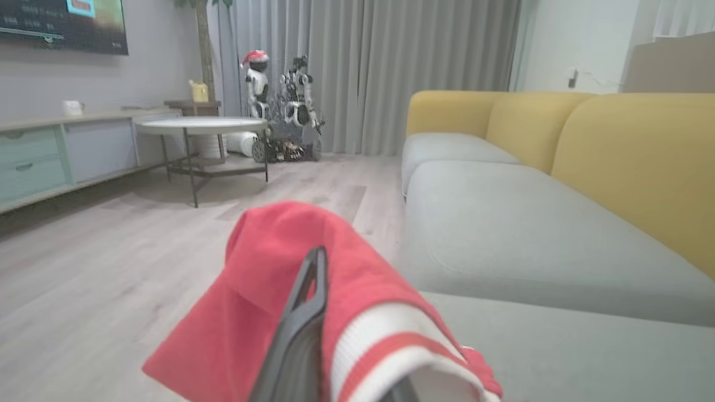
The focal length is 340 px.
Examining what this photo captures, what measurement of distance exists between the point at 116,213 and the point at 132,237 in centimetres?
40.6

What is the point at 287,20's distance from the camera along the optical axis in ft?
11.968

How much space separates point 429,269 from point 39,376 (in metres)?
0.956

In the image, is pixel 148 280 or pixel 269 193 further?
pixel 269 193

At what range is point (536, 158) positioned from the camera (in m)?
1.740

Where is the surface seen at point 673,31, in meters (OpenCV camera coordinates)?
(1.359, -0.733, 1.556)

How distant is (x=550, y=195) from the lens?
1068 millimetres

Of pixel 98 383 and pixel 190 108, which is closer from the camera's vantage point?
pixel 98 383

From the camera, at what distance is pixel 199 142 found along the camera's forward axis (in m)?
3.245

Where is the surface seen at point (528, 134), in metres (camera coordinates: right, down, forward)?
(0.886, -0.345, 1.875)

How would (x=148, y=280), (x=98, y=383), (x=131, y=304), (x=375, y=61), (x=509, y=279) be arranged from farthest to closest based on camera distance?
(x=375, y=61), (x=148, y=280), (x=131, y=304), (x=98, y=383), (x=509, y=279)

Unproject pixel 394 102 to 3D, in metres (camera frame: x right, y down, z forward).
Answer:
(0.379, -1.041, 3.743)

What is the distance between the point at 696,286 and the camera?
62.8cm

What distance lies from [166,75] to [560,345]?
3.375m

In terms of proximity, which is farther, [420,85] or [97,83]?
[420,85]

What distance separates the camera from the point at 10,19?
1.564m

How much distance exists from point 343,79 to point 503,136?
6.584 ft

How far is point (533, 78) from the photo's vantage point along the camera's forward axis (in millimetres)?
2837

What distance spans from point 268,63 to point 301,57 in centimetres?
42.1

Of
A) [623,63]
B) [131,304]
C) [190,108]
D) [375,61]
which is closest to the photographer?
[131,304]

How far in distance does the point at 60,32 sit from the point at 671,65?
2977 millimetres

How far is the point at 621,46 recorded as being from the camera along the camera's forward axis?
1.704m

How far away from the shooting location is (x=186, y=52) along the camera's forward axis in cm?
316.3
